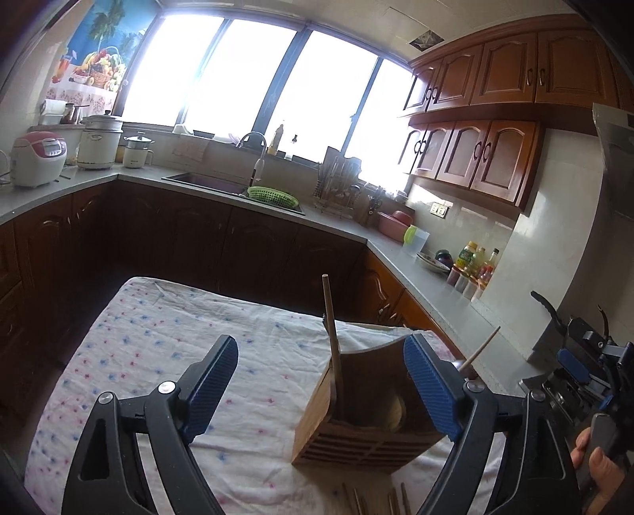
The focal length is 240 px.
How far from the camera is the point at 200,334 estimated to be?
32.4 centimetres

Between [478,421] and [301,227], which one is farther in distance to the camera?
[301,227]

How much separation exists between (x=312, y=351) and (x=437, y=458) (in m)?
0.261

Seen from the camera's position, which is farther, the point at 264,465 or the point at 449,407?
the point at 264,465

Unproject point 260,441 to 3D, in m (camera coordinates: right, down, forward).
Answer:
(-0.062, 0.190, 0.209)

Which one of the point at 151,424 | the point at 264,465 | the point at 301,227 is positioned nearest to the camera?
the point at 151,424

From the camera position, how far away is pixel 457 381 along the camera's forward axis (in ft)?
0.237

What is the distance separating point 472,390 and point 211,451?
245 mm

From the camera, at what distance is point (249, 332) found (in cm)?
37.0

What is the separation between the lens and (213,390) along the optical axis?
0.077m

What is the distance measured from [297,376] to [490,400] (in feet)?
0.983

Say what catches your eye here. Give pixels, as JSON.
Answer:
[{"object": "cloth-covered counter", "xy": [167, 337]}, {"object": "wooden stick", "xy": [332, 337]}, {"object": "wooden utensil holder", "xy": [357, 420]}]

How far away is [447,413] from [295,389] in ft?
0.889

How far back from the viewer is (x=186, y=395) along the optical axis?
0.208 ft

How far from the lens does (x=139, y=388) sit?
0.201 meters

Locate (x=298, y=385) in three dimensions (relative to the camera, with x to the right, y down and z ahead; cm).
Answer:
(-2.7, 16.5, 30.5)

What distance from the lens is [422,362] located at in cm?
9.1

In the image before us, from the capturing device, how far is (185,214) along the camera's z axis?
104.8 cm
